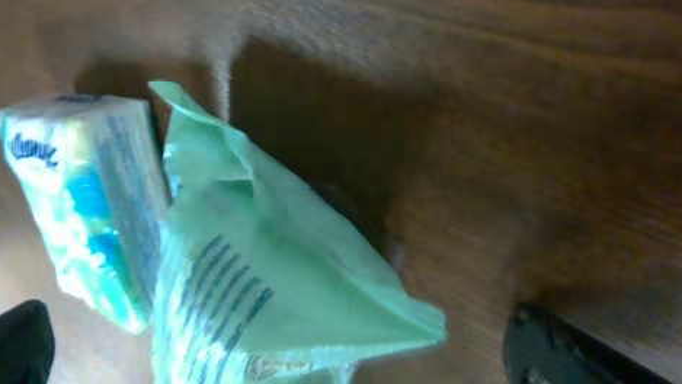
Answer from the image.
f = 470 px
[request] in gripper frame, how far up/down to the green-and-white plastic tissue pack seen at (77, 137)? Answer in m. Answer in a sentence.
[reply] In the tool frame, the vertical correction needed to align with the green-and-white plastic tissue pack seen at (77, 137) is 0.021 metres up.
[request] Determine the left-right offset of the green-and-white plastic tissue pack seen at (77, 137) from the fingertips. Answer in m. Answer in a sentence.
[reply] Measured sideways from the fingers, the position of the green-and-white plastic tissue pack seen at (77, 137) is 0.054 metres left.
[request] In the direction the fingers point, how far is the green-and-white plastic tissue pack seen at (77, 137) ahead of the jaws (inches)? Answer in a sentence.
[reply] The forward offset of the green-and-white plastic tissue pack seen at (77, 137) from the gripper's fingertips along the gripper's axis is 1.9 inches.
